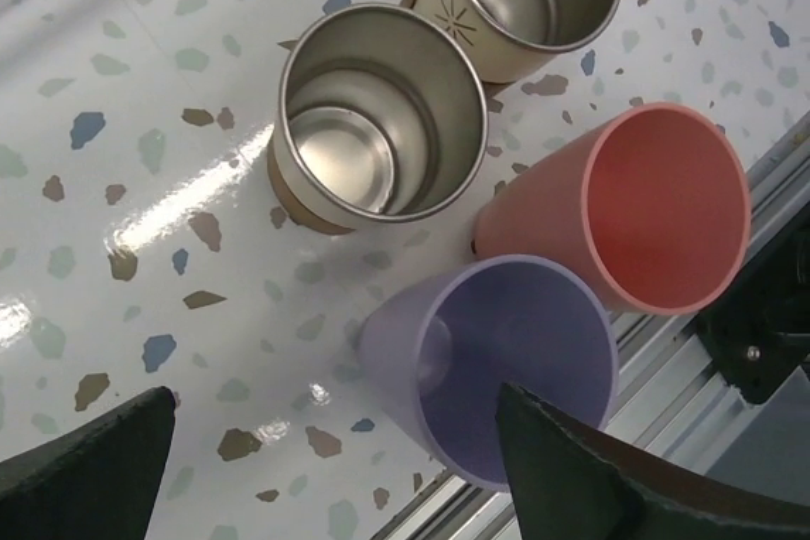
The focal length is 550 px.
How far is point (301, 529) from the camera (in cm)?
26.4
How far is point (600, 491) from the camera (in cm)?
8.6
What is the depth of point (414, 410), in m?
0.171
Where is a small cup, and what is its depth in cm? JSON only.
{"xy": [378, 142], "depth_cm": 27.7}
